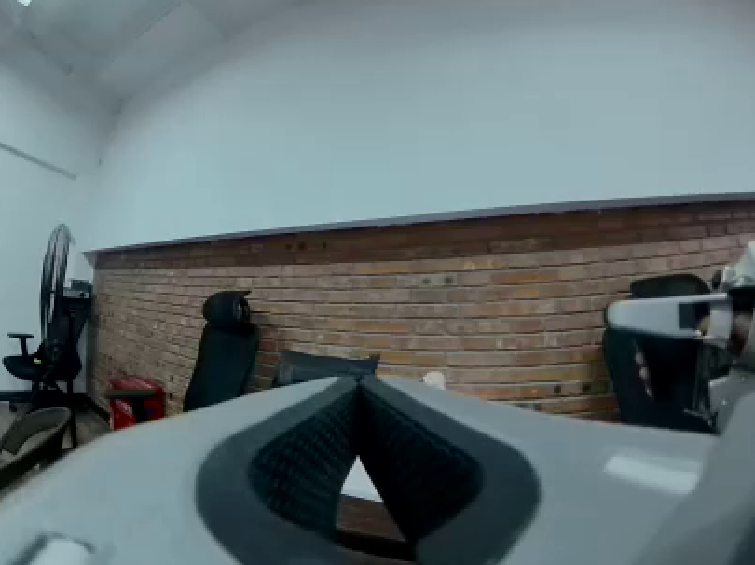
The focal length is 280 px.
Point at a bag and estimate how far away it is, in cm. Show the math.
Position in the image: (321, 370)
Edges: (276, 369), (378, 358)
Apparent size = √((378 − 276)² + (369 − 358)²) = 103 px
True size ≈ 30.6 cm
Depth = focal length × true size / apparent size = 280 × 30.6 / 103 = 83.2 cm
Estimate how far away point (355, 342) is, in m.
1.093
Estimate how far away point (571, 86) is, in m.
0.823
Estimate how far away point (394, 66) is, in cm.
111.7
